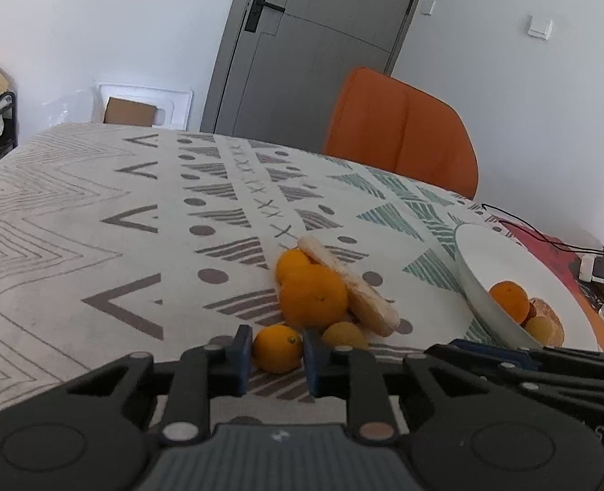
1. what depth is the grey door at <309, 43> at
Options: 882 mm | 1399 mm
1399 mm
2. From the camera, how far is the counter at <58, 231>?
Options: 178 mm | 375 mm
178 mm
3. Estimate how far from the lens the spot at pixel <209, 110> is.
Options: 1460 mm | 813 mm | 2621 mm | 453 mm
1460 mm
